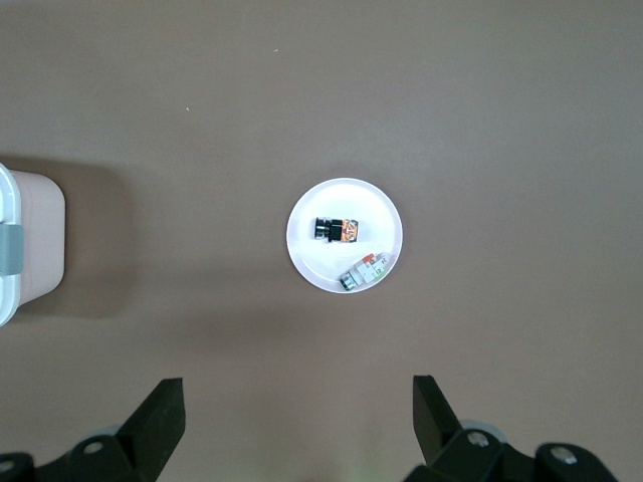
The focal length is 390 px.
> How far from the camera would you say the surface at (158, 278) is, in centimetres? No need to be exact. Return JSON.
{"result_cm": 65}
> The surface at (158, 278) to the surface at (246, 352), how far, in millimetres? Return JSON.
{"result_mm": 194}
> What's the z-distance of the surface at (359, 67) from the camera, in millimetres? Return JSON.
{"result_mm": 609}
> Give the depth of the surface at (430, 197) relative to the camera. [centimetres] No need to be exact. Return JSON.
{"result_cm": 63}
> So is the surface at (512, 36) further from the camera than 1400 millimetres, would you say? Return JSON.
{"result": false}
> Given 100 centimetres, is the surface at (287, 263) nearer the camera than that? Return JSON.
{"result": true}
